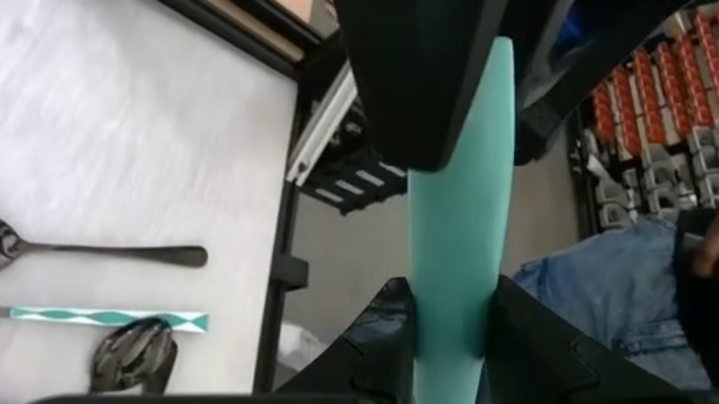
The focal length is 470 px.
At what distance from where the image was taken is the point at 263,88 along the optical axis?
478mm

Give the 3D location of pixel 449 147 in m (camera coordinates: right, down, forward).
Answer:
(0.013, -0.008, 0.068)

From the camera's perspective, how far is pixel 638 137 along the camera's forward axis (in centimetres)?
301.9

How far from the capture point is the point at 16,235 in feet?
0.996

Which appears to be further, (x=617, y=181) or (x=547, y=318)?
(x=617, y=181)

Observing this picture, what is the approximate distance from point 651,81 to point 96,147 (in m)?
3.542

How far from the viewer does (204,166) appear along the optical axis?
0.409 meters

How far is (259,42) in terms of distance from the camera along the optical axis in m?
0.480

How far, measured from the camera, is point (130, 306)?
0.337 meters

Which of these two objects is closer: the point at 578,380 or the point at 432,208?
the point at 578,380

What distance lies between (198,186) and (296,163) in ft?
0.325

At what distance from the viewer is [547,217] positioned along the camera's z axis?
2.750 metres

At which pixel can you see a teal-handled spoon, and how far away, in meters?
(454, 248), 0.086 meters

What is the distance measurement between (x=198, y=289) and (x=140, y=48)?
0.205 metres

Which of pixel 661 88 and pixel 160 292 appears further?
pixel 661 88

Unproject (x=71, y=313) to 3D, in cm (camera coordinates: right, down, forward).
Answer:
(-18.1, 7.1, 30.4)

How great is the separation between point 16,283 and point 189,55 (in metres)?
0.233

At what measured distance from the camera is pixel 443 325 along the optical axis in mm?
93
